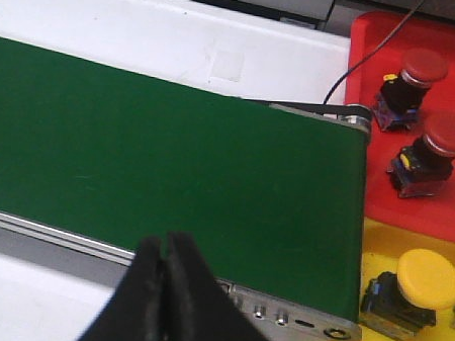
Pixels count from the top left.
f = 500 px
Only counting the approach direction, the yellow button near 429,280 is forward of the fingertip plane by 15.7 cm.
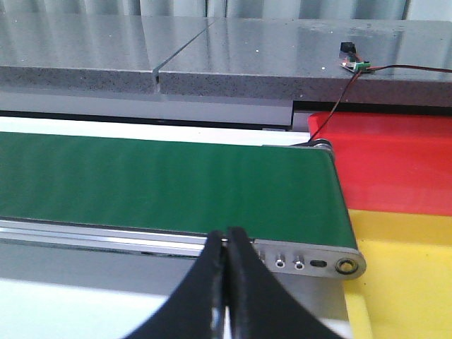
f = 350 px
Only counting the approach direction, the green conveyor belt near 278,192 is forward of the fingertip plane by 18.4 cm.
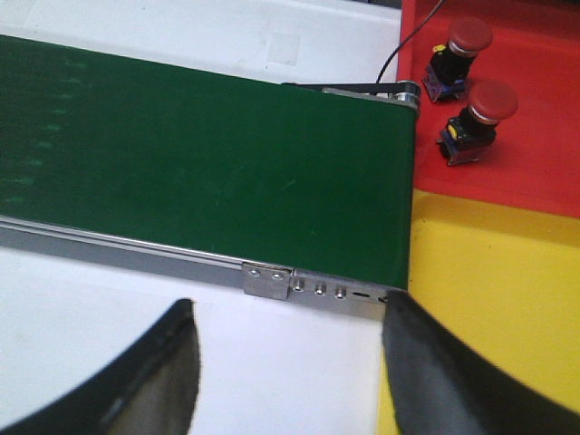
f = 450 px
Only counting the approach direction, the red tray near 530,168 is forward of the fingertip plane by 31.0 cm.
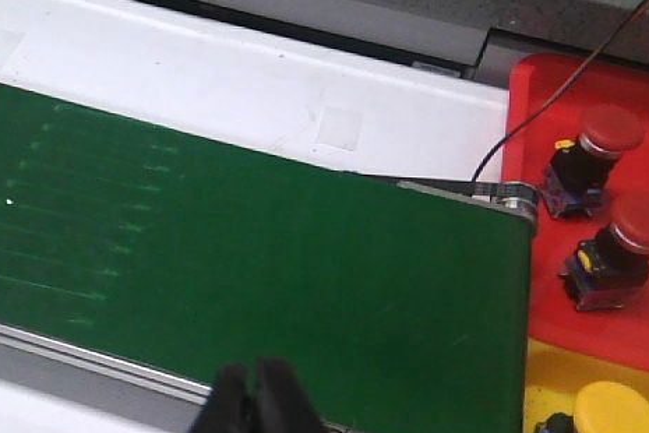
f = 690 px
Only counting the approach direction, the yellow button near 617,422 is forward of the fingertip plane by 15.9 cm.
